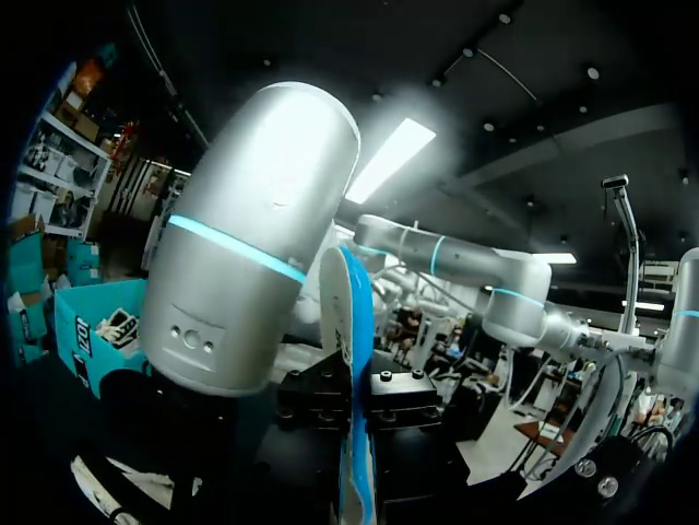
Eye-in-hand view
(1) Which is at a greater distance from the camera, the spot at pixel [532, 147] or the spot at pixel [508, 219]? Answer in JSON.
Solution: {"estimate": "spot at pixel [508, 219]"}
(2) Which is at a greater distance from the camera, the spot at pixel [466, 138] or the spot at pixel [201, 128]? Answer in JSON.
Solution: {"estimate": "spot at pixel [201, 128]"}
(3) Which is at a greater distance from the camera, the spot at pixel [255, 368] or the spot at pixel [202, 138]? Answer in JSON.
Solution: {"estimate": "spot at pixel [202, 138]"}
